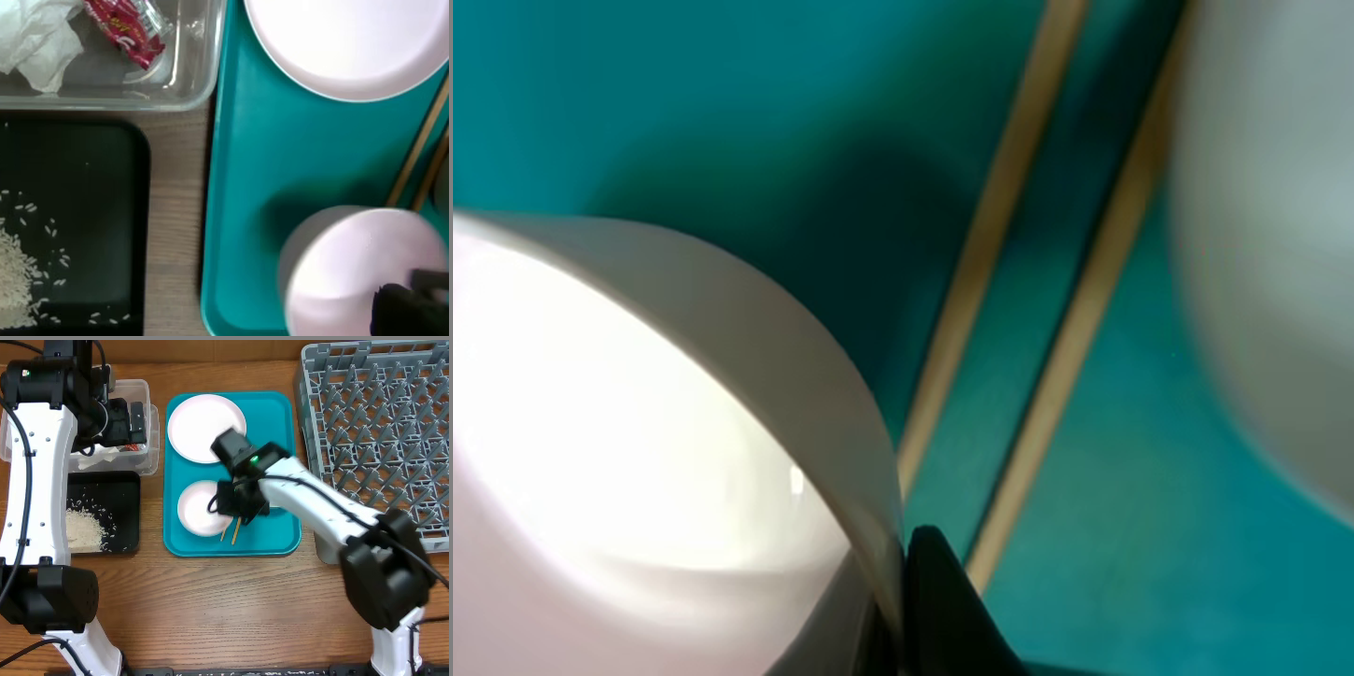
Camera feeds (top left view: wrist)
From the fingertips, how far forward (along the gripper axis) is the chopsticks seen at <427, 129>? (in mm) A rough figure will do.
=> 242
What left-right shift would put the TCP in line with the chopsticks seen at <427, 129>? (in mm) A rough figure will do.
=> right by 206
